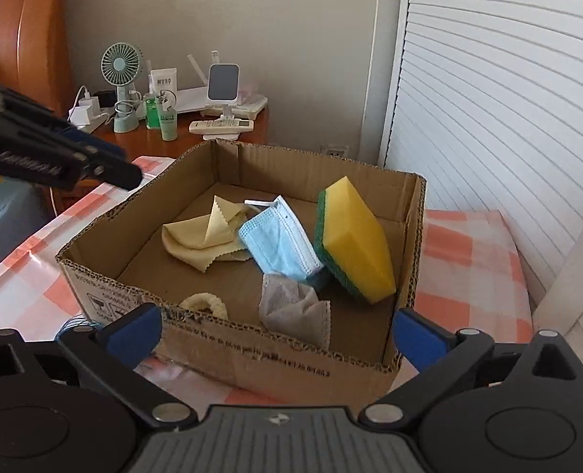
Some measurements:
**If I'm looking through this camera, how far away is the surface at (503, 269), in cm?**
35.4

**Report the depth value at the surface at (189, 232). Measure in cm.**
33.0

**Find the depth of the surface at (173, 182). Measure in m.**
0.367

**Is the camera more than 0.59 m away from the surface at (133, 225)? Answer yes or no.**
no

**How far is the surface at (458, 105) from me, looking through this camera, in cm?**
55.6

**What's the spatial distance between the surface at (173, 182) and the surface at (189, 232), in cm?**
7.1

